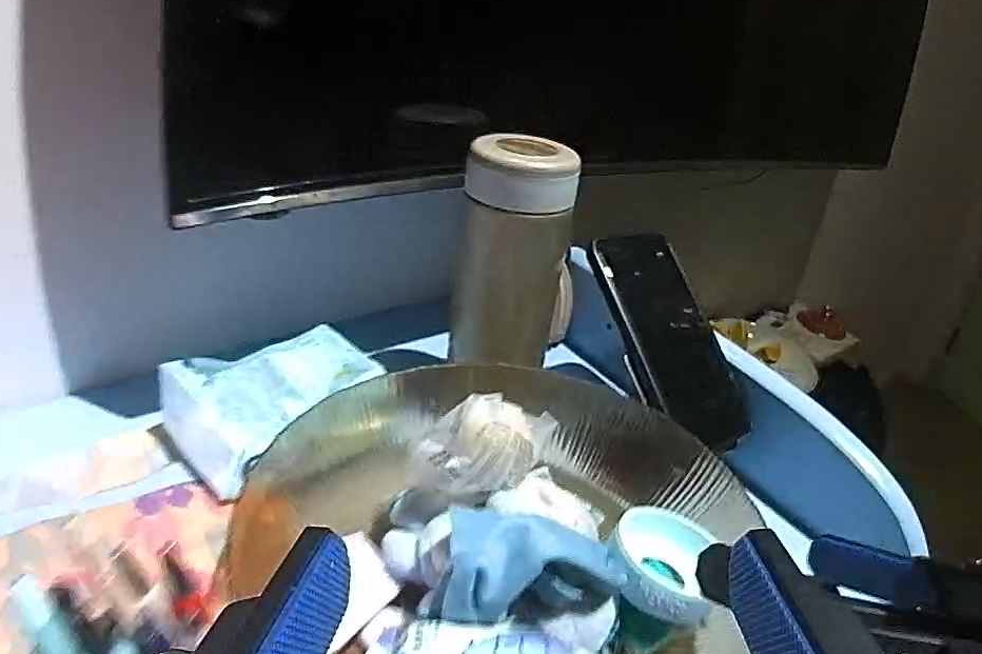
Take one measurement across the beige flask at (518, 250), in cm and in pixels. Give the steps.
Physical span ≈ 7.0 cm
Opposite edges: (458, 246), (569, 255)
Span in pixels = sqrt((569 - 458)^2 + (255 - 246)^2) = 111 px
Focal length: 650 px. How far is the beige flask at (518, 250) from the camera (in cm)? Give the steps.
Depth = focal length * physical span / span in pixels = 650 * 7.0 / 111 = 41.0 cm
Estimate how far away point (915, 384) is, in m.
2.194
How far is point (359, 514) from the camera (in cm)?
37.0
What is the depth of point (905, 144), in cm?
115.8
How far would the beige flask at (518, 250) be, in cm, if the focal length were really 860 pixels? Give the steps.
Depth = focal length * physical span / span in pixels = 860 * 7.0 / 111 = 54.2 cm
